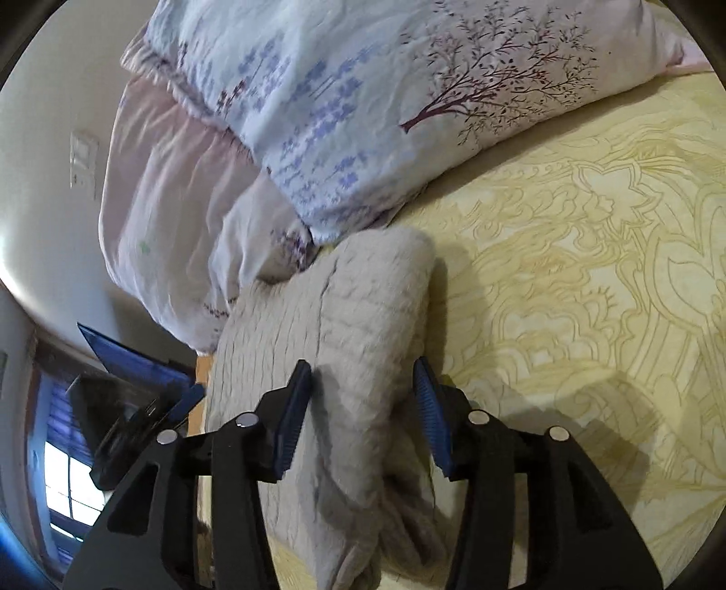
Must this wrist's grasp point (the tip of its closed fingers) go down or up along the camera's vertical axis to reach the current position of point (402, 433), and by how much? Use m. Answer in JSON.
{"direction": "down", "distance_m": 0.031}

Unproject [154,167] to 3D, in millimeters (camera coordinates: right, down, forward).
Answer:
(-241, -147, 231)

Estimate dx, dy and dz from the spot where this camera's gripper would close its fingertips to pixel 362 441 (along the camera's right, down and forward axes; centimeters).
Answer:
(-0.1, 2.3, -2.6)

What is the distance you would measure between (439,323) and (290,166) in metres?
0.164

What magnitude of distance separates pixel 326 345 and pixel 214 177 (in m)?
0.238

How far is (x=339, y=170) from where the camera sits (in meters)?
0.188

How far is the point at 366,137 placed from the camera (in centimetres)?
16.1

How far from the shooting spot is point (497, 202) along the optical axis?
151 mm

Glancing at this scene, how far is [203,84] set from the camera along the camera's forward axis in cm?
17.1

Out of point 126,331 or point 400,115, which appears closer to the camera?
point 400,115

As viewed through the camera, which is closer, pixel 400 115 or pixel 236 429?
pixel 236 429

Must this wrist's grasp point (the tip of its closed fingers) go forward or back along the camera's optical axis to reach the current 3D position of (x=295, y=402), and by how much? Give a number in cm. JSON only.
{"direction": "back", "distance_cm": 3.4}

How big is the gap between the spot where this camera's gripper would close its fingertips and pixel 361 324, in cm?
2.3

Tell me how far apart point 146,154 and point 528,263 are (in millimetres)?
378

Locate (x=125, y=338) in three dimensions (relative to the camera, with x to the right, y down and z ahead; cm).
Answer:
(-103.9, 18.9, 88.3)

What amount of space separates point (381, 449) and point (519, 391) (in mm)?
65

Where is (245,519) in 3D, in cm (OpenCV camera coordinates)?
(-2.5, 4.8, 4.1)

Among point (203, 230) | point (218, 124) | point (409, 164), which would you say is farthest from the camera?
point (203, 230)

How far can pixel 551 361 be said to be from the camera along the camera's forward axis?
3.86 inches

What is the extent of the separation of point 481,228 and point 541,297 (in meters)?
0.060

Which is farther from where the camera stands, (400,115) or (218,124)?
(218,124)

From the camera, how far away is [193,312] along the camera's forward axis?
0.395m

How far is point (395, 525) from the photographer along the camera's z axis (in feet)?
0.301

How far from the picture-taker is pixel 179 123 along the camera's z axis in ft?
0.684

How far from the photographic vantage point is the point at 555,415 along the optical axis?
87 millimetres

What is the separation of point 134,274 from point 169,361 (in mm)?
723

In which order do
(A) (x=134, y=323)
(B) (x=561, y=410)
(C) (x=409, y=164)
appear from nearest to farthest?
(B) (x=561, y=410) → (C) (x=409, y=164) → (A) (x=134, y=323)
